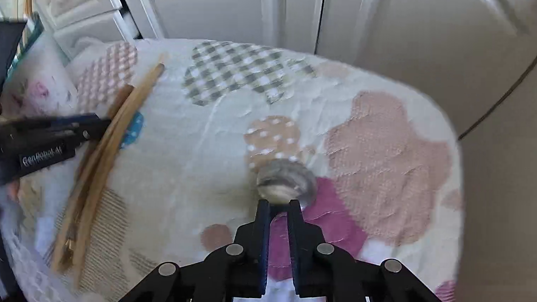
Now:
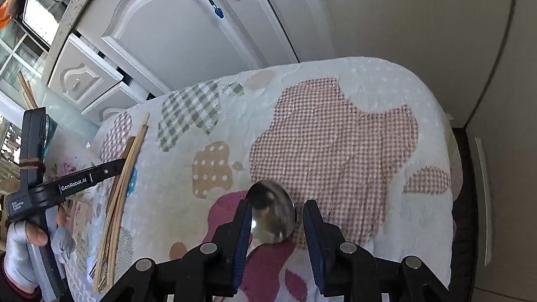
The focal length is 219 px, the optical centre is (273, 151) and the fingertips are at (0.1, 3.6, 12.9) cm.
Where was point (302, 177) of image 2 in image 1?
[374, 176]
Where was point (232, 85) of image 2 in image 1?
[300, 63]
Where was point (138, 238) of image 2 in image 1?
[138, 208]
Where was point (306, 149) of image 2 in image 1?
[378, 153]
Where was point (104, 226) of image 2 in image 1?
[77, 180]
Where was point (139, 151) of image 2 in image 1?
[149, 94]
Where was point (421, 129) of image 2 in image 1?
[453, 163]
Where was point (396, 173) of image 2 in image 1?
[438, 190]
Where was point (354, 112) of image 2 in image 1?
[414, 134]
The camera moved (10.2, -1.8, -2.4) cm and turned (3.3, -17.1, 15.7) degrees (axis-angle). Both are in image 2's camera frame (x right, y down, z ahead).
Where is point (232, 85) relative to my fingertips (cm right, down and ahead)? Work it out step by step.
Same point in image 1: (300, 63)
Lens distortion: small
Without the rotation = (300, 63) rotated by (-3.3, 17.1, -15.7) degrees = (343, 59)
Parallax in x = 343 - 232 = 111 px
Pixels from centre = 343 - 273 = 70 px
Depth = (focal length * move right - pixels from centre * move ahead) / parallax = (219 * 10.2 - 70 * (-2.4)) / 111 = (2233.8 - (-168)) / 111 = 2401.8 / 111 = 21.6 cm
Right of the camera ~ -4.3 cm
Down from the camera ~ -6.9 cm
Offset = (right, down, depth) - fingertips = (-4.3, -6.9, 21.6) - (0.1, 3.6, 12.9) = (-4.4, -10.5, 8.7) cm
Would the fingertips close on that exact spot? no
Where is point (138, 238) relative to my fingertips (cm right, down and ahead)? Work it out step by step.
Same point in image 1: (138, 208)
Lens distortion: too large to triangulate
Estimated depth ~ 18.5 cm
Right of the camera ~ -14.4 cm
Down from the camera ~ 9.1 cm
Offset = (right, down, depth) - fingertips = (-14.4, 9.1, 18.5) - (0.1, 3.6, 12.9) = (-14.5, 5.5, 5.6) cm
Would the fingertips close on that exact spot? no
